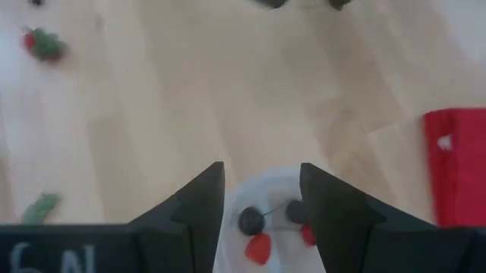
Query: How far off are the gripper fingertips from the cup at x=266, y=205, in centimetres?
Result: 14.4
